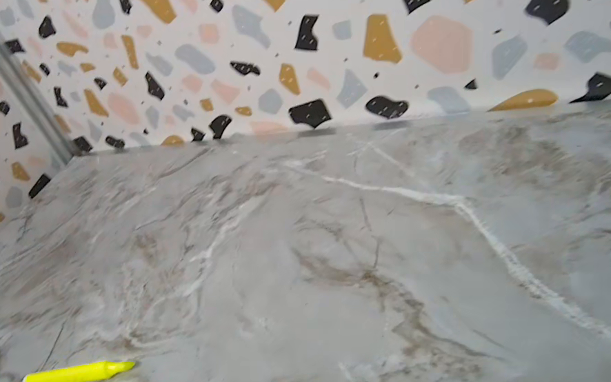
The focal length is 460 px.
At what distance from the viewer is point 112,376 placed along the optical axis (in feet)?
1.229

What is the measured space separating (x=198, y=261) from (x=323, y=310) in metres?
0.160

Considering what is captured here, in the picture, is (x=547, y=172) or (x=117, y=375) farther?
(x=547, y=172)

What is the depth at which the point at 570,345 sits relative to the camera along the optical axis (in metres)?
0.294

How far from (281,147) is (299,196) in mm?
109

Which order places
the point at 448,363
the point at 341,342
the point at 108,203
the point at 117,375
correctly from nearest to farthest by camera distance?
the point at 448,363 < the point at 341,342 < the point at 117,375 < the point at 108,203

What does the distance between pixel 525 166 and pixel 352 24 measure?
0.229 metres

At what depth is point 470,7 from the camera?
489mm

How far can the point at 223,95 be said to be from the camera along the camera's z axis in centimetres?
66.2

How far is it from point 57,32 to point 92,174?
0.209 metres

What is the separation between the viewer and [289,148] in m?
0.579

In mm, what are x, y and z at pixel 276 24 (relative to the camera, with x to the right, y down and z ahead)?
(-40, -179, 570)

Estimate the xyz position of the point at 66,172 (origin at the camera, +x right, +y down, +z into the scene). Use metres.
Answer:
(-0.431, -0.031, 0.784)

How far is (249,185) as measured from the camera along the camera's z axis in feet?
1.795

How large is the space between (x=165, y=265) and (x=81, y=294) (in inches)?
4.29

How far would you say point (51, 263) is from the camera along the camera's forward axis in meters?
0.562

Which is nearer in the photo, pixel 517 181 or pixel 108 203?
pixel 517 181

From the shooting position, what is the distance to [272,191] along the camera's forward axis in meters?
0.522

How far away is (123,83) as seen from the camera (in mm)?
716

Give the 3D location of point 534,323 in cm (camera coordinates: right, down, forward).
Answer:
(14.1, 8.0, 31.2)

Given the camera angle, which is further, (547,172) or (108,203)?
(108,203)

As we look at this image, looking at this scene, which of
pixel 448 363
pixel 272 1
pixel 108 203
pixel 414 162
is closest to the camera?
pixel 448 363

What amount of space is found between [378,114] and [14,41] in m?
0.615
